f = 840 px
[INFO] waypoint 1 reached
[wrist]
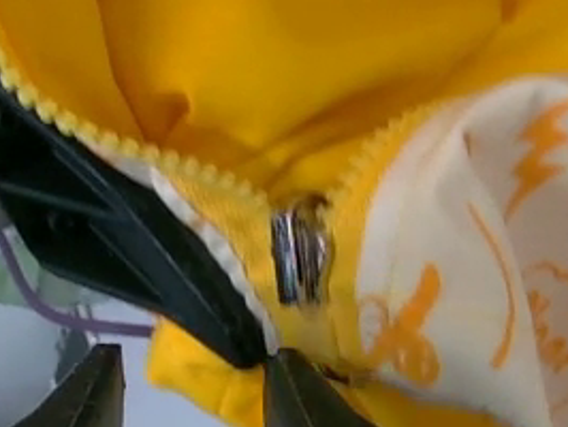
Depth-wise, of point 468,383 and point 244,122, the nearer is point 468,383.
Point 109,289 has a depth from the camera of 18.5 cm.
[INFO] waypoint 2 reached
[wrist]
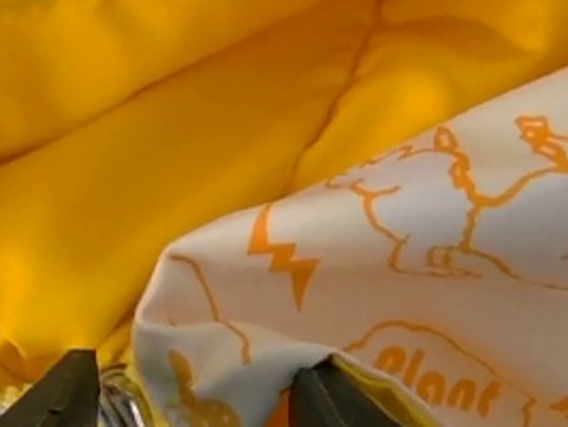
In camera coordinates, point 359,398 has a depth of 11.4 cm.
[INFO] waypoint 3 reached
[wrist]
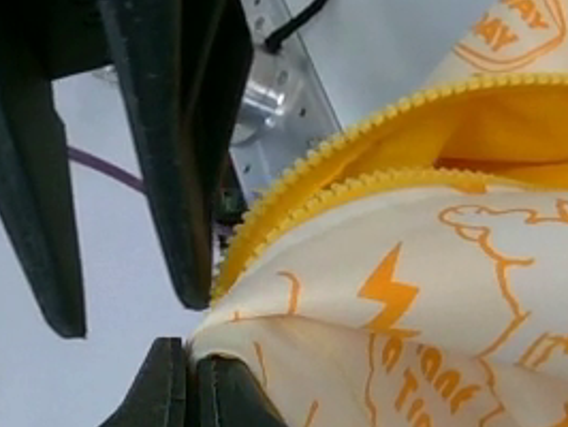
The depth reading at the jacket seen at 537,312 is 15.5 cm.
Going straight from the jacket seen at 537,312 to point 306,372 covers 4.4 cm.
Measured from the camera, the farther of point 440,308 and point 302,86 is point 302,86.
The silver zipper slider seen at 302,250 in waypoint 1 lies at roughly 14.2 cm from the camera.
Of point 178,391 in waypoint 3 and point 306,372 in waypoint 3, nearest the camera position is point 178,391 in waypoint 3.
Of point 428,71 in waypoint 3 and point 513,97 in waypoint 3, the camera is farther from point 428,71 in waypoint 3.
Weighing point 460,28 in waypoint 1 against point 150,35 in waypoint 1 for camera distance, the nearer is point 150,35 in waypoint 1.
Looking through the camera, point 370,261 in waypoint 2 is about 15.6 cm away.
